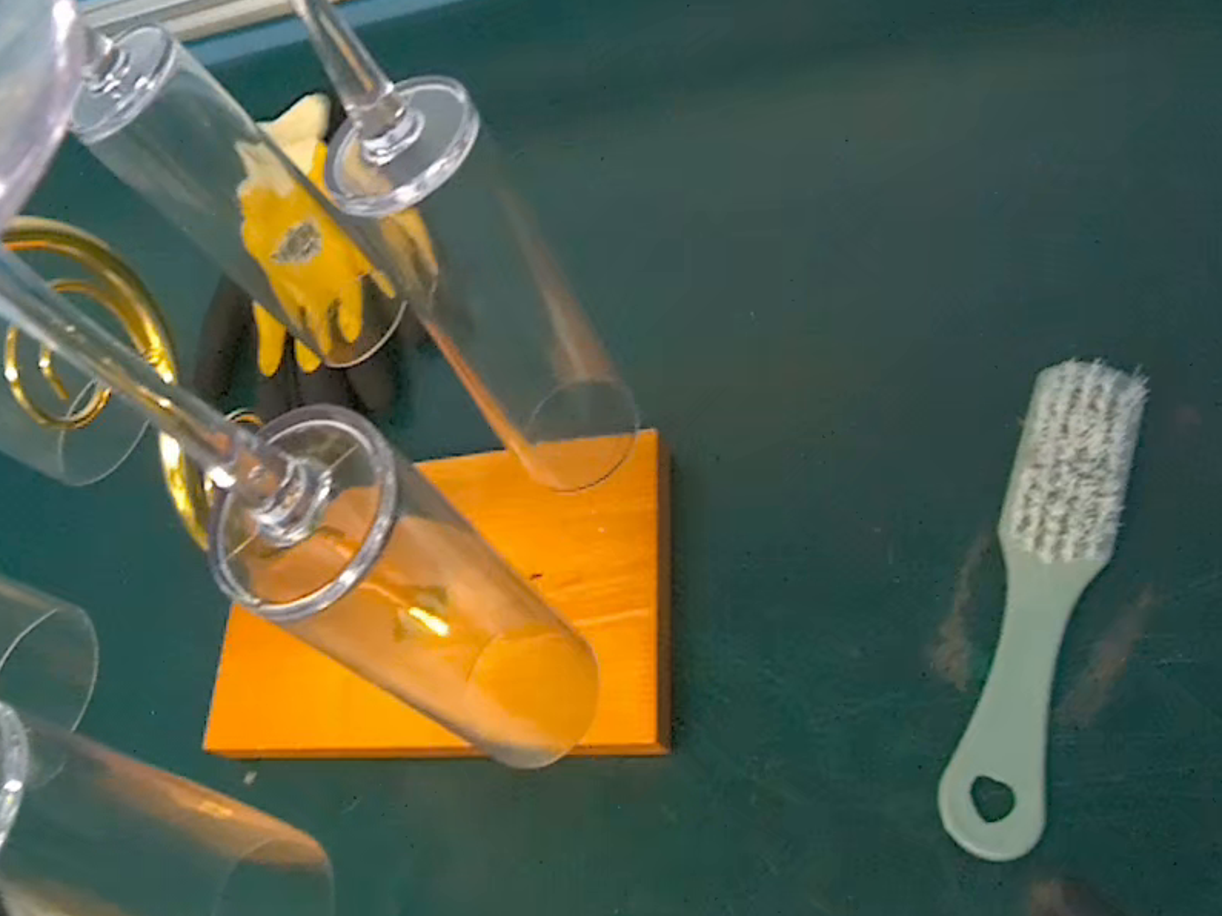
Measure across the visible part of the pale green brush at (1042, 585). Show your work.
Actual span ~ 16.5 cm
Opposite edges: (976, 854), (1098, 364)
Span in the image = sqrt((1098 - 976)**2 + (854 - 364)**2) = 505 px
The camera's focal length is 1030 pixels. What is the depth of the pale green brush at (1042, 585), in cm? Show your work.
Distance = focal length * actual span / span in the image = 1030 * 16.5 / 505 = 33.7 cm
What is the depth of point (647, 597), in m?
0.400
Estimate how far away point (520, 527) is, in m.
0.442
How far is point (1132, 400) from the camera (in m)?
0.366
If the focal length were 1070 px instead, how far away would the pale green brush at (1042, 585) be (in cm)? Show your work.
Distance = focal length * actual span / span in the image = 1070 * 16.5 / 505 = 35.0 cm
